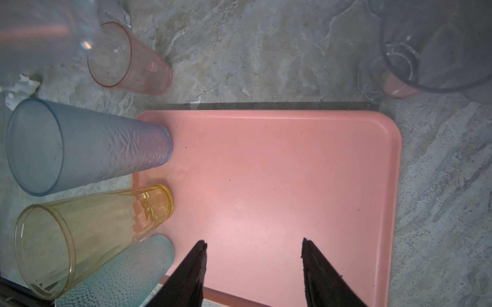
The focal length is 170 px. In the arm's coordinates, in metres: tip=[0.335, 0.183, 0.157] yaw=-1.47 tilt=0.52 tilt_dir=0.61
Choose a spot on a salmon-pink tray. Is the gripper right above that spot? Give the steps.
Salmon-pink tray: at (272, 178)
Spot straight below the gripper: (280, 188)
Gap right in the image: about -0.011 m
Gap up in the image: about 0.012 m
Image right, in the arm's axes = (cos(yaw), sin(yaw)) = (cos(-1.47), sin(-1.47)) = (0.101, -0.995)
Image up, in the arm's axes = (-sin(yaw), cos(yaw)) = (0.995, 0.101)
Move = gap right * image right + gap up * image up = -0.011 * (0.101, -0.995) + 0.012 * (0.995, 0.101) = (0.011, 0.012) m
New position = tip + move = (0.335, 0.183) + (0.011, 0.012) = (0.346, 0.195) m
Distance to move = sqrt(0.011^2 + 0.012^2) = 0.016 m
Lined up (within 0.02 m)? 0.016 < 0.02, so yes
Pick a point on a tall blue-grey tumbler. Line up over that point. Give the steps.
Tall blue-grey tumbler: at (72, 146)
Spot straight below the gripper: (280, 188)
Gap right in the image: about -0.163 m
Gap up in the image: about 0.055 m
Image right, in the arm's axes = (cos(yaw), sin(yaw)) = (cos(-1.47), sin(-1.47)) = (0.101, -0.995)
Image up, in the arm's axes = (-sin(yaw), cos(yaw)) = (0.995, 0.101)
Move = gap right * image right + gap up * image up = -0.163 * (0.101, -0.995) + 0.055 * (0.995, 0.101) = (0.038, 0.168) m
New position = tip + move = (0.335, 0.183) + (0.038, 0.168) = (0.373, 0.351) m
Distance to move = sqrt(0.038^2 + 0.168^2) = 0.172 m
Lined up before the move (within 0.02 m)? 0.172 >= 0.02, so no
